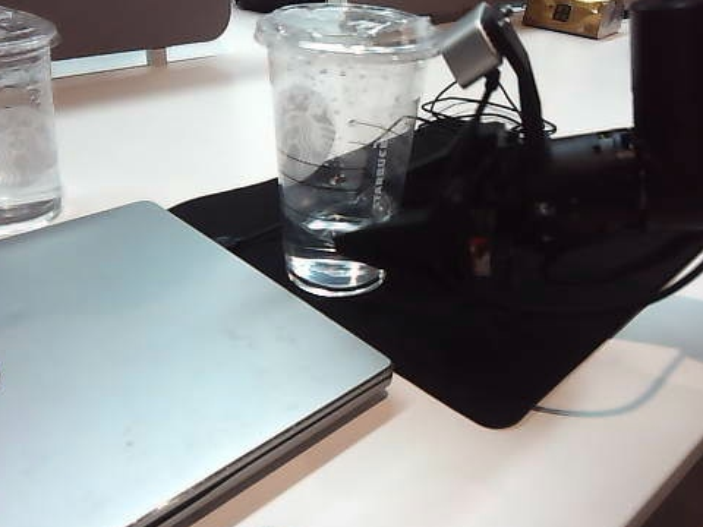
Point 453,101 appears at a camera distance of 75.2 centimeters.
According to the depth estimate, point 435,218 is 33.6 centimeters from the camera.
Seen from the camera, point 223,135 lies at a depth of 62.0 centimeters.
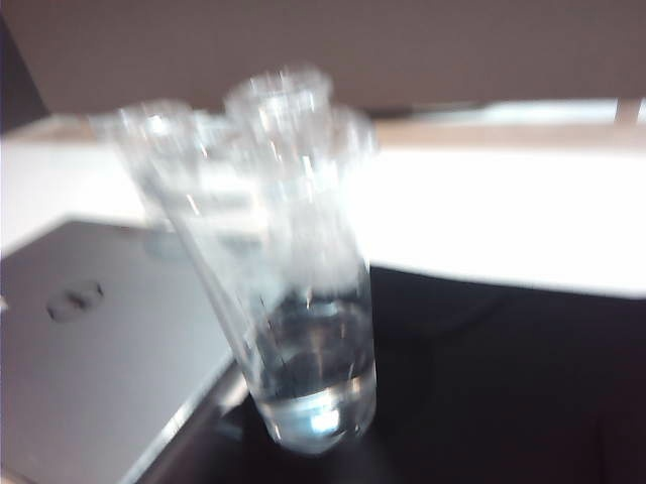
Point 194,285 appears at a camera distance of 34.8 centimeters.
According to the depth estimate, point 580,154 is 47.5 centimeters from the camera.
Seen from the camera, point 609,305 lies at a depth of 28.3 centimeters.
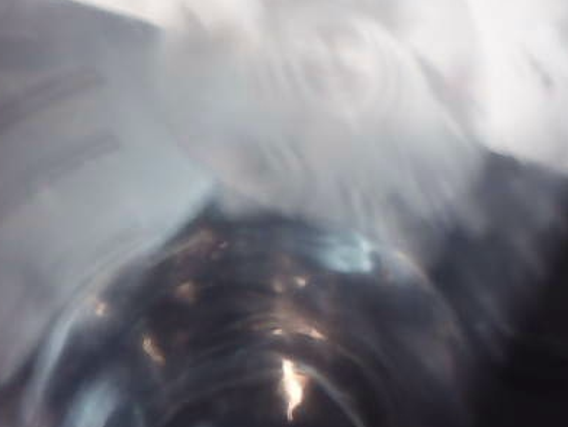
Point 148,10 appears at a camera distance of 31.9 centimeters.
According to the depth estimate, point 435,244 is 18.4 centimeters from the camera.
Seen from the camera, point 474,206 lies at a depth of 19.4 centimeters.
